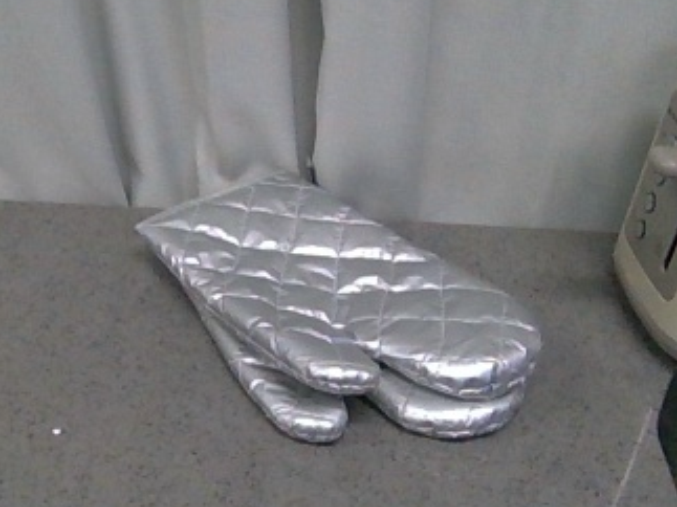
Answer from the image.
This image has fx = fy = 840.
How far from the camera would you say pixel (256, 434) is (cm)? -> 49.0 cm
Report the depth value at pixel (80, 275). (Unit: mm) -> 602 mm
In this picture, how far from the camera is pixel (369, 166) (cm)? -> 67.2 cm
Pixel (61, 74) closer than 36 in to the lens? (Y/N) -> Y
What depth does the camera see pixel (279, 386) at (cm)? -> 49.9 cm
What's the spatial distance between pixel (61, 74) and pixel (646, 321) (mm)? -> 457 mm
